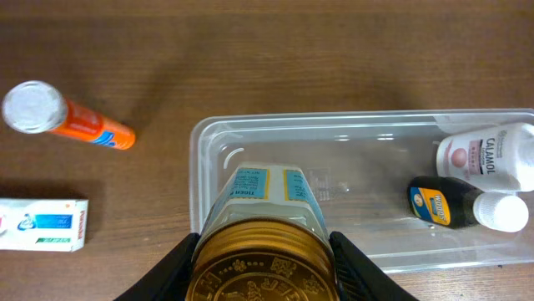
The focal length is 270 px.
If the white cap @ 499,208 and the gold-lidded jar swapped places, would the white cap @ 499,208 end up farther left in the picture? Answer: Yes.
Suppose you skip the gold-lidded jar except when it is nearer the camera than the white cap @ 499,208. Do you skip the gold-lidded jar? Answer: No.
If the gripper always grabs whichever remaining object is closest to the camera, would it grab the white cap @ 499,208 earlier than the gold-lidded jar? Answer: No.
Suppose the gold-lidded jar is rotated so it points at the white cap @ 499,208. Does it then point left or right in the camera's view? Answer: Right.
